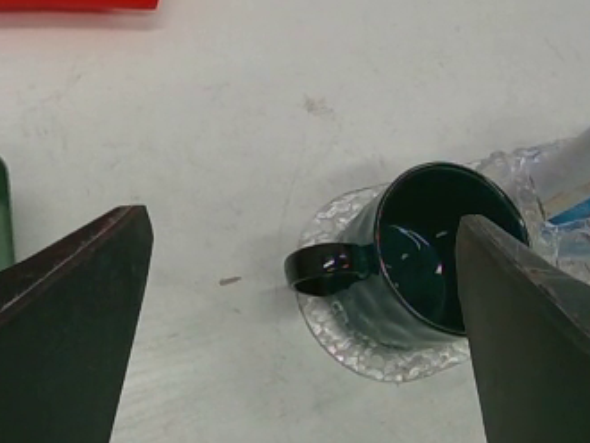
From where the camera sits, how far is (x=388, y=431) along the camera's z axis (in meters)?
0.400

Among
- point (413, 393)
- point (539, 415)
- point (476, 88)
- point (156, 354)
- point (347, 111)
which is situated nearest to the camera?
point (539, 415)

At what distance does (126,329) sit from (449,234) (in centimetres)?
29.4

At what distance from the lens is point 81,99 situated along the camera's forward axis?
40.8 centimetres

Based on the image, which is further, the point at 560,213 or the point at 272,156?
the point at 272,156

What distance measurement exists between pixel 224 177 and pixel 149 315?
9.1 centimetres

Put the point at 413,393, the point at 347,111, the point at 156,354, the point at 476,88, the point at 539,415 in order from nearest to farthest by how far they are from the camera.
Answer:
the point at 539,415 → the point at 156,354 → the point at 413,393 → the point at 347,111 → the point at 476,88

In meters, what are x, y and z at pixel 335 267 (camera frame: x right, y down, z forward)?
(0.019, 0.021, 0.338)

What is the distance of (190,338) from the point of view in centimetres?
38.4

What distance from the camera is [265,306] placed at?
40.2 centimetres

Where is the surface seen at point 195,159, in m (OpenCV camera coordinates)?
(-0.058, -0.037, 0.417)

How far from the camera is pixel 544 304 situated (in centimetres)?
9.4

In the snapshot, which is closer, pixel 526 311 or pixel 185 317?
pixel 526 311

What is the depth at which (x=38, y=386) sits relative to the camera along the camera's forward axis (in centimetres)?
9.9

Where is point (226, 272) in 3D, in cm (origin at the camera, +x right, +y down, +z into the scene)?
(-3.8, 2.8, 40.1)

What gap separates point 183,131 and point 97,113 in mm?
50

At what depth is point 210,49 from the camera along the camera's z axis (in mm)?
444

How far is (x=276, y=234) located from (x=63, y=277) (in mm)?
311

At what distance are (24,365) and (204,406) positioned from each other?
29.1cm

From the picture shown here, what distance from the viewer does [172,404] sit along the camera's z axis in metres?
0.372

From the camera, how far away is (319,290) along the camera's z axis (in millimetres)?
387

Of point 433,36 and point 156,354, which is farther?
point 433,36

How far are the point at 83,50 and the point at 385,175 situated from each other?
202mm
